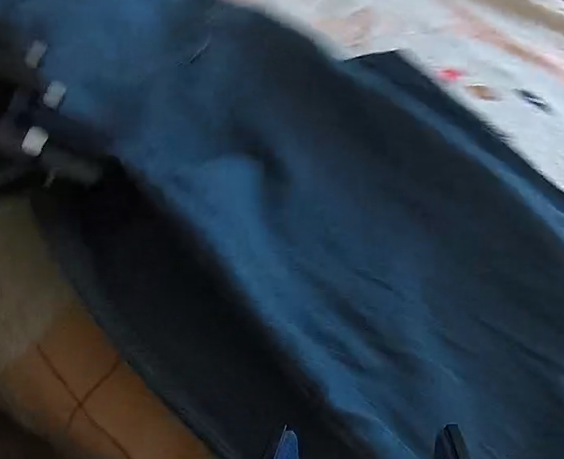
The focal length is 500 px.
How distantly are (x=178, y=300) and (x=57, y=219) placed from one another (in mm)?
58

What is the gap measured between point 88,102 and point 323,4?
27.3 cm

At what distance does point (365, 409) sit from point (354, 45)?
29.3 cm

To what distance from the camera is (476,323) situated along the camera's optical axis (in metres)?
0.168

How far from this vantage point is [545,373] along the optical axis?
15.4 cm

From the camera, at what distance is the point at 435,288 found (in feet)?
0.578

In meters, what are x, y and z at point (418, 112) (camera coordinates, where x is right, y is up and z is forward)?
(0.062, 0.056, 0.223)

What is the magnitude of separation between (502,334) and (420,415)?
0.048m

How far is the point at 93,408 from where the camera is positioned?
0.512ft

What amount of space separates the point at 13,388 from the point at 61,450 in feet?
0.104

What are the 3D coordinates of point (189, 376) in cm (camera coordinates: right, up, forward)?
(-3.0, -4.5, 15.0)

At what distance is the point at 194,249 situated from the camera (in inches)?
6.29

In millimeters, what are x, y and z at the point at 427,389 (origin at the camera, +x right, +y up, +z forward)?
(47, -51, 149)

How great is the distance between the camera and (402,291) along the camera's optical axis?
0.570ft

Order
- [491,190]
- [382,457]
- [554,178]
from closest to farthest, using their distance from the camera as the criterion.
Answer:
[382,457], [491,190], [554,178]

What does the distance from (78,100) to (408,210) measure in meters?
0.153

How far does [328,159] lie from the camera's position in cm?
20.9

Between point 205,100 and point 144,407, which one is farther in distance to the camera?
point 205,100

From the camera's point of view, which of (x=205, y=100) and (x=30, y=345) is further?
(x=205, y=100)

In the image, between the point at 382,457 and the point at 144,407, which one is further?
the point at 144,407

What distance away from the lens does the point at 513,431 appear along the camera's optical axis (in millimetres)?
143

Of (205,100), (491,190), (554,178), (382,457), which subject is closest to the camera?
(382,457)

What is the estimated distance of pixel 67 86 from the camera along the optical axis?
0.208 m
